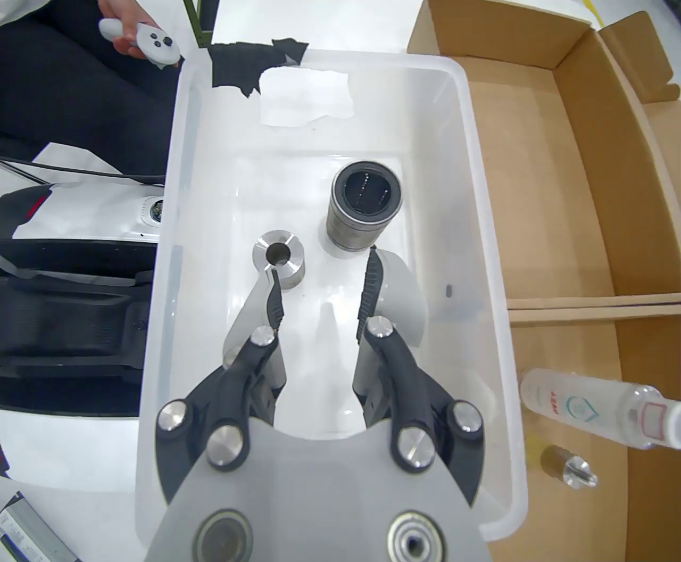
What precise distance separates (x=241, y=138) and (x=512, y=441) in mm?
305

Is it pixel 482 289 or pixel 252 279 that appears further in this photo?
pixel 252 279

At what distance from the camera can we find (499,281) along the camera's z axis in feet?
0.462

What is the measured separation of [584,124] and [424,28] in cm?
21.7

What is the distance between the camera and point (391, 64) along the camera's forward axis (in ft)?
0.561

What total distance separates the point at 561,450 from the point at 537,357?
0.077 m

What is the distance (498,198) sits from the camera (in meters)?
0.257

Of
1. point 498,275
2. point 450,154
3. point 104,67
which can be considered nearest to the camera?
point 498,275

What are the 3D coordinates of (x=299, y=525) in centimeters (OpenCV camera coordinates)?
(-0.6, 4.8, 4.5)

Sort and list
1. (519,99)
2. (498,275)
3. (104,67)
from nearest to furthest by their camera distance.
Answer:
1. (498,275)
2. (519,99)
3. (104,67)

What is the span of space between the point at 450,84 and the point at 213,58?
0.165 m

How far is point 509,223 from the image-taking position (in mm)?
252

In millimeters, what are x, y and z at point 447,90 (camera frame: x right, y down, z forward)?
(84, -130, 177)

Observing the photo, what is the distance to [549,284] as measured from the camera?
240 mm

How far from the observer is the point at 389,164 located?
10.31 inches

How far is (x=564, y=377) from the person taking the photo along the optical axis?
0.183m

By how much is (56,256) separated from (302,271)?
0.606m

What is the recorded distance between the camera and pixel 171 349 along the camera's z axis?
13.6cm

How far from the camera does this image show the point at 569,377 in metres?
0.179

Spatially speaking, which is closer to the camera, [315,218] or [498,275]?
[498,275]

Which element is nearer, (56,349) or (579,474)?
(579,474)

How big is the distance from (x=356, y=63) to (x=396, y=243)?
0.480 ft

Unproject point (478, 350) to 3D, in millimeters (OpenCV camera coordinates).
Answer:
(89, 49, 150)
